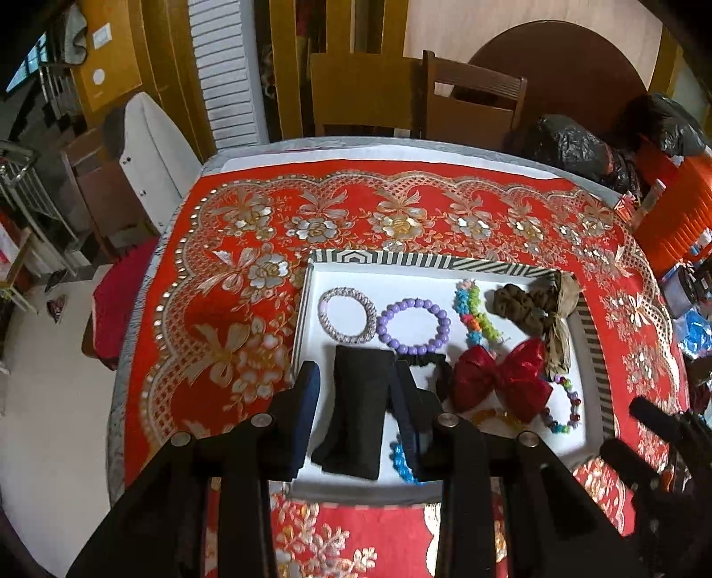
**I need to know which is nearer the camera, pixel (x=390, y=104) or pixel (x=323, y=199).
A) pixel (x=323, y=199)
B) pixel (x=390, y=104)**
A)

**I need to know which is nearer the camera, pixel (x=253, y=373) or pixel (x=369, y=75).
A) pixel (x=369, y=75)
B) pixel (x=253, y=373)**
B)

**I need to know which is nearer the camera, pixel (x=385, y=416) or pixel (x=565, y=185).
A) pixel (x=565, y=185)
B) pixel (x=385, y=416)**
B)

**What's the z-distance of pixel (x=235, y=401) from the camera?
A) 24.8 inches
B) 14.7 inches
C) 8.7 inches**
C)

